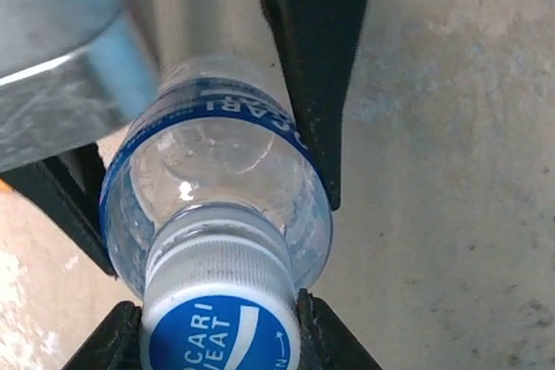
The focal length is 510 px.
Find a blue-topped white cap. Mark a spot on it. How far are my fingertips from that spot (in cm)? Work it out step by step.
Where the fingertips would meet: pixel (220, 326), depth ≈ 9.6 cm
Blue-topped white cap: pixel (219, 336), depth ≈ 8.6 cm
Ahead = object depth − fingertip depth = 8.6 − 9.6 = -1.0 cm
Right of the fingertips ≈ 0.0 cm
Down from the fingertips ≈ -0.1 cm
Straight-line distance = √(ahead² + right² + down²) = √((-1.0)² + 0.0² + (-0.1)²) = 1.0 cm
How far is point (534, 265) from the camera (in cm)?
29.9
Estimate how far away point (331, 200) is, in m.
0.135
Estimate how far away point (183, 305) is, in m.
0.084
